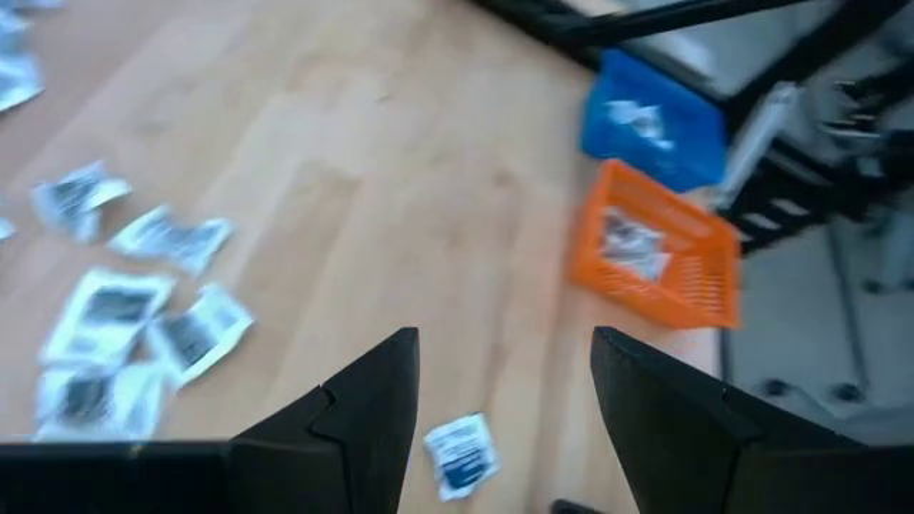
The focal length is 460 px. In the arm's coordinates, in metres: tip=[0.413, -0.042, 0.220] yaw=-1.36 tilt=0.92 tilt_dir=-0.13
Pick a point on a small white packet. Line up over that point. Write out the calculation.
Small white packet: pixel (459, 441)
Where the gripper would land: (335, 447)
Offset right in the picture: about 0.081 m
Offset up in the picture: about 0.007 m
Picture right, in the arm's axes = (cos(yaw), sin(yaw)) = (cos(-1.36), sin(-1.36)) = (0.209, -0.978)
Picture up, in the arm's axes = (-sin(yaw), cos(yaw)) = (0.978, 0.209)
Move = offset right * picture right + offset up * picture up = 0.081 * (0.209, -0.978) + 0.007 * (0.978, 0.209) = (0.024, -0.078) m
New position = tip + move = (0.413, -0.042) + (0.024, -0.078) = (0.437, -0.120) m
Length of the move = sqrt(0.024^2 + (-0.078)^2) = 0.082 m
Lined up before moving (within 0.02 m)? 0.082 >= 0.02, so no
